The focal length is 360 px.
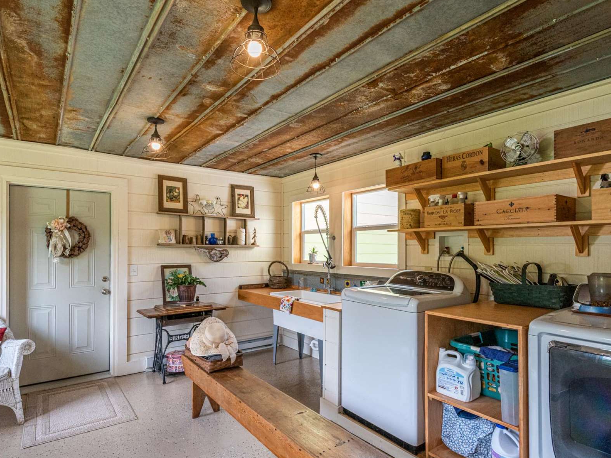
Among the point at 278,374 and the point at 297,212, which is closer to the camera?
the point at 278,374

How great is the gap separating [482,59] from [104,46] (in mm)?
1900

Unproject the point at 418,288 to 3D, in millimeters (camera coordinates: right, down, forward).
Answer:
(838, 446, 2792)

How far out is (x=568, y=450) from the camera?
164cm

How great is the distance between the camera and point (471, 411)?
2.02 metres

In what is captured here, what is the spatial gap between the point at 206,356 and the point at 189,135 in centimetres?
181

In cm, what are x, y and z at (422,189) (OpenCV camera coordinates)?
(94, -32, 302)

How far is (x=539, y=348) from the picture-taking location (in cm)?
170

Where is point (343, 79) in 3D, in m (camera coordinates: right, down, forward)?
(0.22, -0.87, 2.14)

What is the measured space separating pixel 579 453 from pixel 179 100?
9.05ft

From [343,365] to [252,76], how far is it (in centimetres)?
208

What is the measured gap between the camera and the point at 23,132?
292 centimetres

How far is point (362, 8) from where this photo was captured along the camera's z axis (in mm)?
1520

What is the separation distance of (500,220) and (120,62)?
7.90 ft

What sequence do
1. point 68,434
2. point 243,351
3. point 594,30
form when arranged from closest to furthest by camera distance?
point 594,30 < point 68,434 < point 243,351

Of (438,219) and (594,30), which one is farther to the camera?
(438,219)

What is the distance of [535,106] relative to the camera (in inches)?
98.9

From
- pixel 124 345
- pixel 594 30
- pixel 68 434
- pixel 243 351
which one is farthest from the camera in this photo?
pixel 243 351

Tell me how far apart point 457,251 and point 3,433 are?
3610 millimetres

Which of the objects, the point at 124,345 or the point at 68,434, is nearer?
the point at 68,434

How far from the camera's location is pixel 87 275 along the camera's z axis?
354cm

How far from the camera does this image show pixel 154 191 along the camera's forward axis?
3932mm

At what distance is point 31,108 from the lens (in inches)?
95.2
